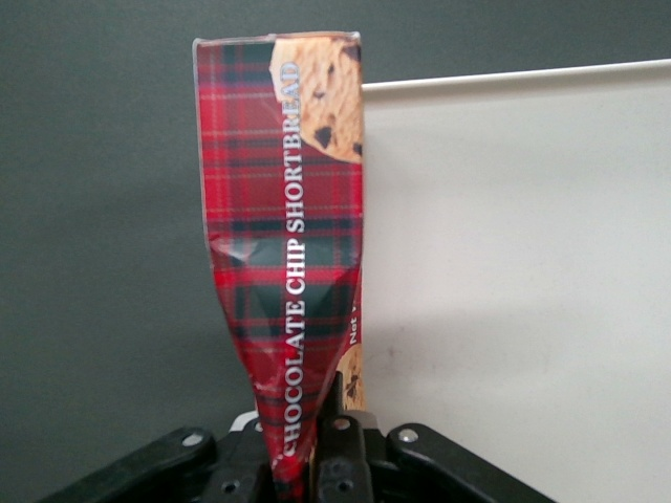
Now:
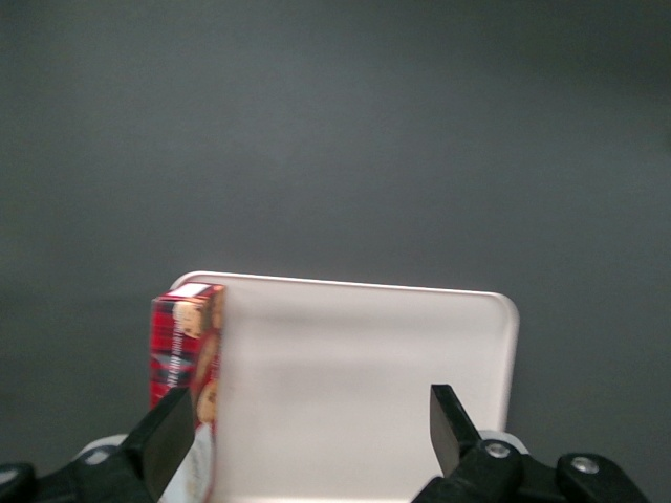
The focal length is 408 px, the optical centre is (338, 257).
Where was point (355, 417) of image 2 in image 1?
[617, 369]
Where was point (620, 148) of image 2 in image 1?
out of view
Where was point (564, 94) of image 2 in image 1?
out of view
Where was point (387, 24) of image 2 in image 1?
out of view
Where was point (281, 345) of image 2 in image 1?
[444, 236]
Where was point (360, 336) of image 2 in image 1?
[604, 195]
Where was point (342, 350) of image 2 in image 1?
[571, 230]
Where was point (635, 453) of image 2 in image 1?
out of view
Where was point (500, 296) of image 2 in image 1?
out of view
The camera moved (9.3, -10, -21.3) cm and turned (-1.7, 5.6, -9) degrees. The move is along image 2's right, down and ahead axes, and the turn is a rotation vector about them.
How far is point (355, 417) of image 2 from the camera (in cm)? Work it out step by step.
Match in image 1: (617, 369)
Lens distortion: small
Corrected for the turn = (617, 369) rotated by (1.7, -5.6, 9) degrees = (542, 387)
Disparity in x = 542 − 355 = 187 px
Pixels from centre = 542 − 338 = 204 px
Depth = (focal length × move right − pixels from centre × move ahead) ÷ disparity = (408 × 9.3 − 204 × (-21.3)) ÷ 187 = (3794.4 − (-4345.2)) ÷ 187 = 8139.6 ÷ 187 = 43.5 cm
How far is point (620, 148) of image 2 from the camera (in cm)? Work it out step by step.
Match in image 1: out of view, so can't triangulate
Depth by eye ≈ 42.5 cm
